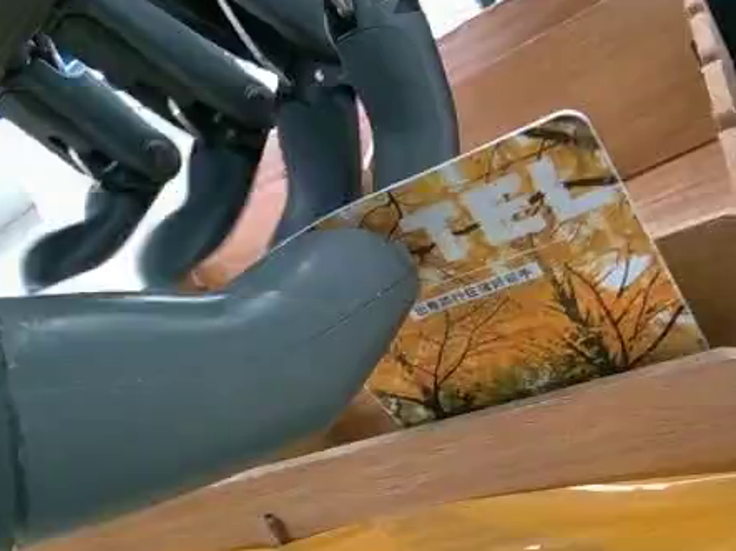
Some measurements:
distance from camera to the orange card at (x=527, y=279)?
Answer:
Looks like 126 mm.
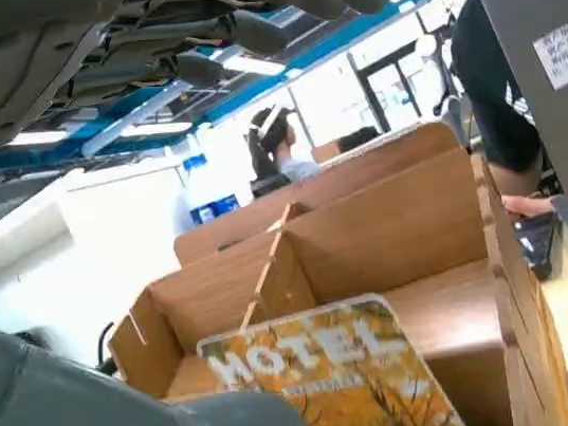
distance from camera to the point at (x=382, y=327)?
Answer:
Looks like 109 mm.
